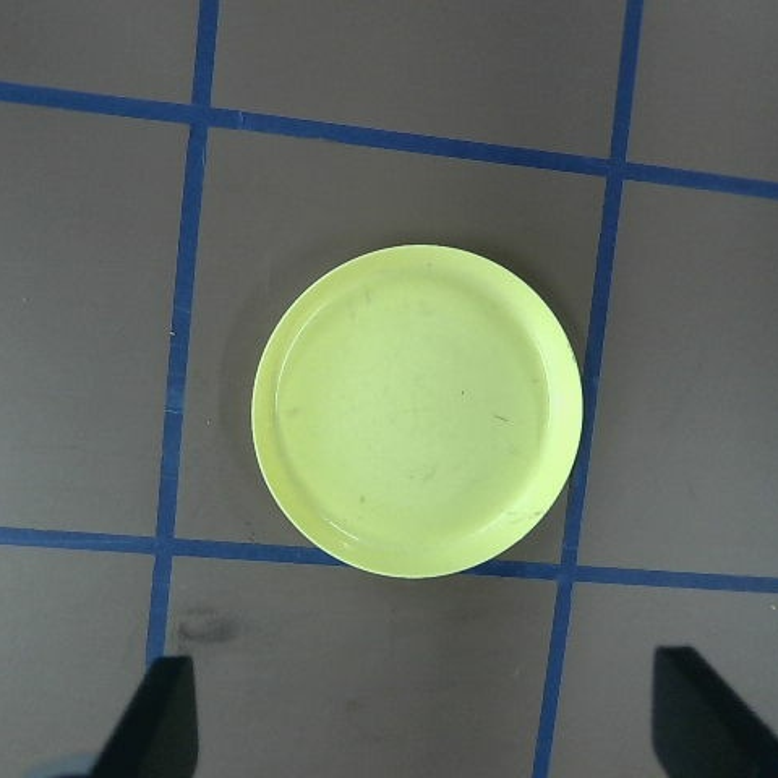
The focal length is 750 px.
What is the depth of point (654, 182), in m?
0.433
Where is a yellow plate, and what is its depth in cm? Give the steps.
Position in the image: (417, 417)
Edge pixels: (252, 410), (581, 410)
Span in pixels = 581 - 252 = 329 px
Physical span ≈ 18.6 cm
Distance from the camera = focal length · physical span / span in pixels = 750 · 18.6 / 329 = 42.4 cm
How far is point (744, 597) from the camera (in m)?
0.466
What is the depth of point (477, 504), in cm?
43.7
